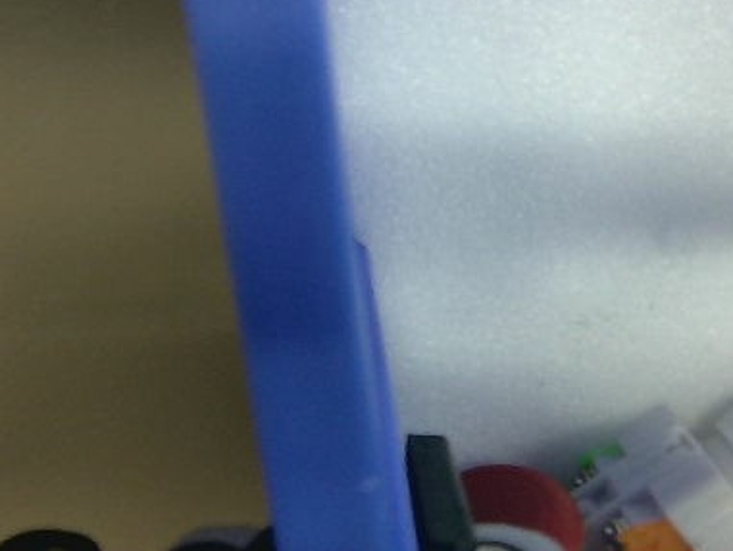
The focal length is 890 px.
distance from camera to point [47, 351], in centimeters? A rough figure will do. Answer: Its depth is about 24 cm.
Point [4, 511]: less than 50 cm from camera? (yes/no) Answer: yes
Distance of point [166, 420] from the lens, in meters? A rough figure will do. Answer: It's about 0.25 m away.
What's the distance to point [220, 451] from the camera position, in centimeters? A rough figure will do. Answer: Estimated at 25 cm.
